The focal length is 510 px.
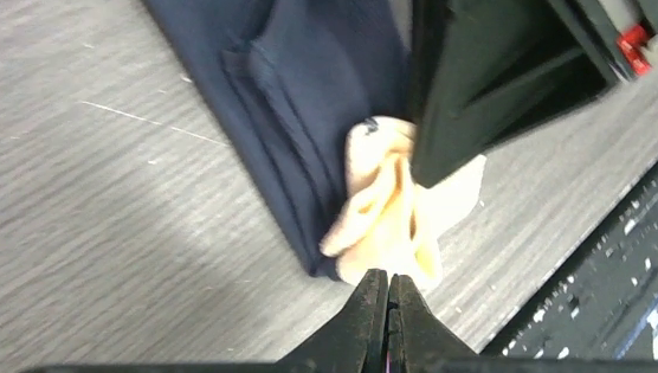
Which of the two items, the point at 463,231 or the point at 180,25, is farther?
the point at 463,231

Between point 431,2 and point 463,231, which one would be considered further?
point 463,231

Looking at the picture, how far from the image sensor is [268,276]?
0.204 metres

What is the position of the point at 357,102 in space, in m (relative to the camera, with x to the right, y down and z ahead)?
(0.012, -0.033, 0.206)

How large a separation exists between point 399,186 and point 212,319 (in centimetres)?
8.6

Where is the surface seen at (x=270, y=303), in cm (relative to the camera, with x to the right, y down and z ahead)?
(-2.2, 4.6, 20.4)

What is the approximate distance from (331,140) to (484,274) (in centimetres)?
10.6

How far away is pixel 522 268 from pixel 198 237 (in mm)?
160

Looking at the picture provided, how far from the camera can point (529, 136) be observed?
0.259 metres

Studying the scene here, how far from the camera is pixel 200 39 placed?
0.638 feet

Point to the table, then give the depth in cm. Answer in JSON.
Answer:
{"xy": [34, 203], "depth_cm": 17.8}

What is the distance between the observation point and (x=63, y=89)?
7.20 inches

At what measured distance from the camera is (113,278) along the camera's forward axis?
184mm

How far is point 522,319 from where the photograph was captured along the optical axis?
25.2cm

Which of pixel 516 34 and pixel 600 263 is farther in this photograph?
pixel 600 263

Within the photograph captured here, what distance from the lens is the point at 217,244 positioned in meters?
0.198

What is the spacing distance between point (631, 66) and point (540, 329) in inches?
6.22

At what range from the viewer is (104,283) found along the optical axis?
184 mm
